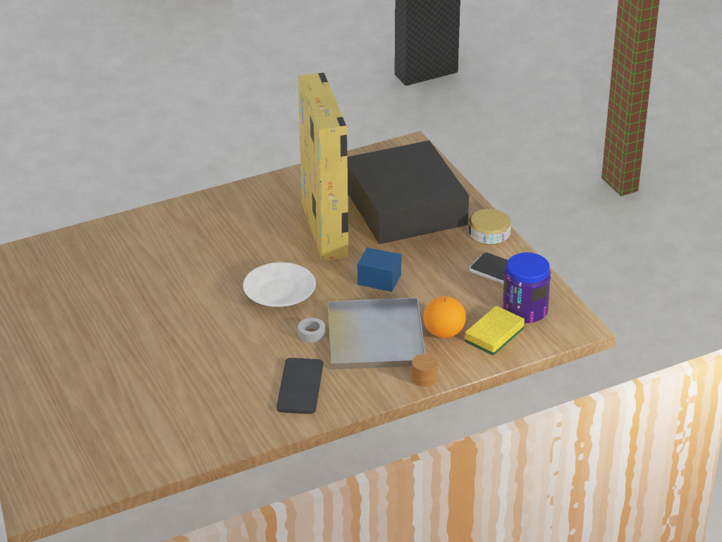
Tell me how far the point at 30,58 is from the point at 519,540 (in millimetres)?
3329

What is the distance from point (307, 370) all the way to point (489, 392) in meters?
1.295

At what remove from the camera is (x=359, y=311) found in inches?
130.10

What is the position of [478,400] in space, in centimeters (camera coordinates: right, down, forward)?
(29.7, 32.7, 435.0)

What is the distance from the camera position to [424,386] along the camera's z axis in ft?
10.280

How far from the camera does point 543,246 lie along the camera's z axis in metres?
4.870

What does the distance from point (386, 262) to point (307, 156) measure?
0.898 ft

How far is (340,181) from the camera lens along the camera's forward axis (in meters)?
3.331

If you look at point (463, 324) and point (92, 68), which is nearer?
point (463, 324)

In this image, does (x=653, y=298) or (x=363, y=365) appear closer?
(x=363, y=365)

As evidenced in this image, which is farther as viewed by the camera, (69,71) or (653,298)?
(69,71)

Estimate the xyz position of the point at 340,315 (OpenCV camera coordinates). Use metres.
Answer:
(-0.038, 0.086, 3.295)

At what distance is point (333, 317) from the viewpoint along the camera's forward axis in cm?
329.0

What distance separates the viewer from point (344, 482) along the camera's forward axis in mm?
2662

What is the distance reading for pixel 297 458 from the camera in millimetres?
4186

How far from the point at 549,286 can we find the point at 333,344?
0.422 meters

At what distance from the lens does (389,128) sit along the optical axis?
5.370m
